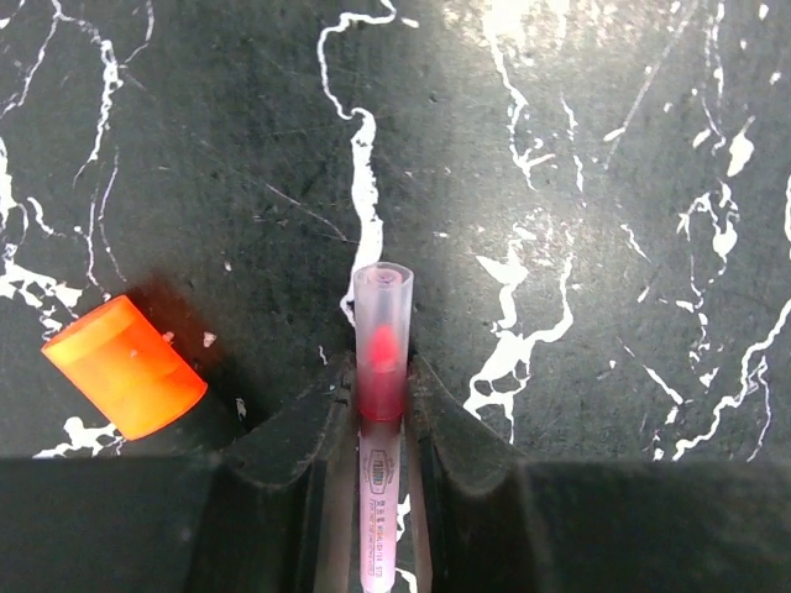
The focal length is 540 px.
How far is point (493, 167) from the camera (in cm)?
12.9
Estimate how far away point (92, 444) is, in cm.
16.1
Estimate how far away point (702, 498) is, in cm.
3.2
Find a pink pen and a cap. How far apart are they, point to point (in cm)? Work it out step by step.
Pink pen: at (381, 278), depth ≈ 13.1 cm
Cap: at (111, 355), depth ≈ 13.0 cm
Gap in the image plane ≈ 6.8 cm
Depth gap = 13.1 - 13.0 = 0.1 cm
Straight-line distance = sqrt(gap in the image plane^2 + depth gap^2) = sqrt(6.8^2 + 0.1^2) = 6.8 cm
